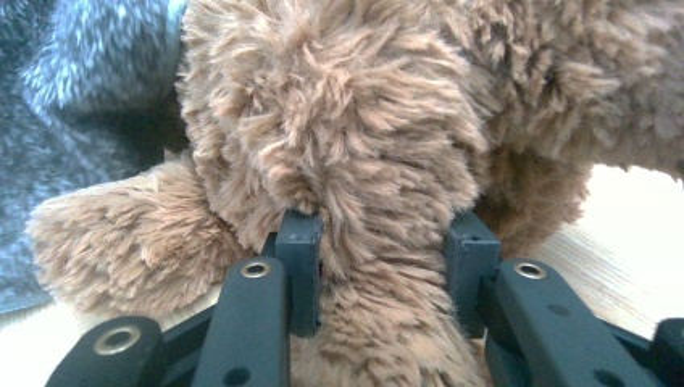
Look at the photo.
### Distance from camera: which is greater, point column 18, row 65 or point column 663, row 107? Reply in plain English.
Of point column 18, row 65 and point column 663, row 107, the one sitting further away is point column 18, row 65.

### From this vantage point, how far off is point column 570, row 178? Give it in inches. Reply in plain English.
The depth of point column 570, row 178 is 3.7in.

### What's the as-the-crow-flies distance from point column 470, row 23 to point column 510, row 100? Give it in inches. Reply in plain English.
The 3D distance between point column 470, row 23 and point column 510, row 100 comes to 0.8in.

### Distance of point column 270, row 142 from the lens? Give it in inches. Reply in plain English.
Point column 270, row 142 has a depth from the camera of 3.2in.

### How far does point column 510, row 100 lie from the point of view of this shot? Give it in inches. Reply in plain English.
Point column 510, row 100 lies at roughly 3.1in from the camera.

### Estimate depth: point column 423, row 218. Give it in inches. Reply in plain English.
Point column 423, row 218 lies at roughly 3.2in from the camera.

### Point column 570, row 178 to point column 423, row 218, how far? Give it in inches. Reply in plain English.
The estimated distance from point column 423, row 218 to point column 570, row 178 is 1.8in.

